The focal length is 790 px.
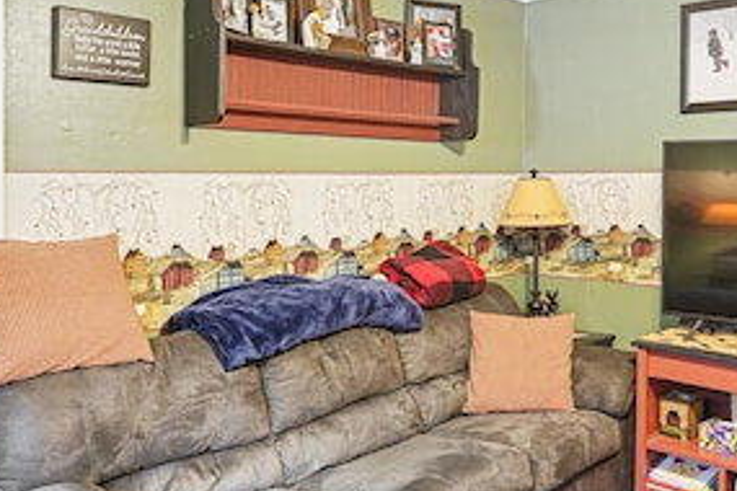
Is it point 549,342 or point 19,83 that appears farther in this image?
point 549,342

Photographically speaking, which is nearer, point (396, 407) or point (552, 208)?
point (396, 407)

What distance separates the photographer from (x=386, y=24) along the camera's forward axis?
11.3 ft

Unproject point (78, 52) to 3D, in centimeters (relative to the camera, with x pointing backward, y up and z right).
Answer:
(-272, 61, -90)

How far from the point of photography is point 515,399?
3.13 meters

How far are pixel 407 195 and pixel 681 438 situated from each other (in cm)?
161

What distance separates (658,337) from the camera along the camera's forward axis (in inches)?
122

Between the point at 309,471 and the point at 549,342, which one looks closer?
the point at 309,471

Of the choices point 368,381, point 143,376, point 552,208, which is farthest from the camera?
point 552,208

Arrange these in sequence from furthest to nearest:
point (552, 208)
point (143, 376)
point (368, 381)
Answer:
point (552, 208), point (368, 381), point (143, 376)

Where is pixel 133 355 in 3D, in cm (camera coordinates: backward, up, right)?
(-249, -32, -67)

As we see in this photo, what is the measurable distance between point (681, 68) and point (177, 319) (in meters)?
2.37

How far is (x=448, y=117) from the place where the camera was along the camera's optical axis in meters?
3.73

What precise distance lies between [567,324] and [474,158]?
1098 mm

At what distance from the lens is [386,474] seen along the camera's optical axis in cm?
255

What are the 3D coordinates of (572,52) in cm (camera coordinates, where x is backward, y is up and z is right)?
(-389, 98, 104)

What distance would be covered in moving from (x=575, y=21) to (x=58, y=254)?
2.63 m

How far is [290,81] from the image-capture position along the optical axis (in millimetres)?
3246

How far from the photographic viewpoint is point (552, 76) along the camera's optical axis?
3999mm

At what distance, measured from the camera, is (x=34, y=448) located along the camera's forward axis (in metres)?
2.26

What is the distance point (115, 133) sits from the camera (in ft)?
9.28

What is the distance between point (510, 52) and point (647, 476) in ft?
7.33

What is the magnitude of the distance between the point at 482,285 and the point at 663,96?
47.9 inches
